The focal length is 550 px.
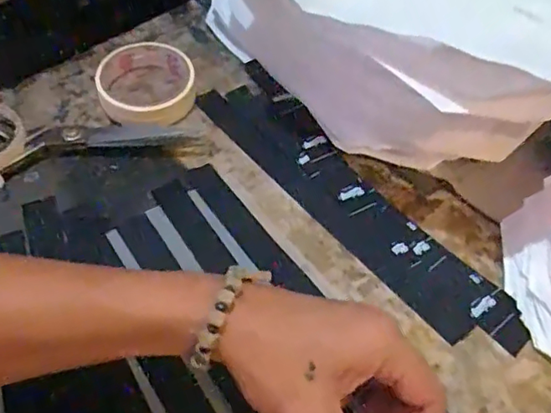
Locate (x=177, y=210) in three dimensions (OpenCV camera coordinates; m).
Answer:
(-0.080, 0.003, 0.453)

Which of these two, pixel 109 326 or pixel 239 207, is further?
pixel 239 207

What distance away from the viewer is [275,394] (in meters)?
0.266

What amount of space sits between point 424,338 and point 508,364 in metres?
0.058

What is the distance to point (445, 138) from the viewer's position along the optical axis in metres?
0.469

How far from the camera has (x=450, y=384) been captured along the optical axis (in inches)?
14.72

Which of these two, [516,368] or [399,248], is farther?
[399,248]

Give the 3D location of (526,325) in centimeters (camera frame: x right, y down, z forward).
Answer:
(17.8, 8.5, 39.5)

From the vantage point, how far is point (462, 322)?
0.399 m

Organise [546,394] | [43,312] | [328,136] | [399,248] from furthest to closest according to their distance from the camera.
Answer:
[328,136] → [399,248] → [546,394] → [43,312]

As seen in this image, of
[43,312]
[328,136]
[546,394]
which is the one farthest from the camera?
[328,136]

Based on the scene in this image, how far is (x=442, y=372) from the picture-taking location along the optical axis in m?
0.379

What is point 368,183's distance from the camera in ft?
1.539

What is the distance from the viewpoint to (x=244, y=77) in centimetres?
54.8

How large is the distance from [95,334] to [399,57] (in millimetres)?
263

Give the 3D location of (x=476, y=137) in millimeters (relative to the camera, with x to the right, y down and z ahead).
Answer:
(170, -58, 467)

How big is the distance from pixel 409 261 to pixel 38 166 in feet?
1.021

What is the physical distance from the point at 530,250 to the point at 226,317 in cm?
26.3

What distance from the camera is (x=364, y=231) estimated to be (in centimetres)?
44.7

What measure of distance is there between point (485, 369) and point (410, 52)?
222mm

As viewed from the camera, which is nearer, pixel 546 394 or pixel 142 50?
pixel 546 394

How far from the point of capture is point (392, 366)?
27.9 centimetres
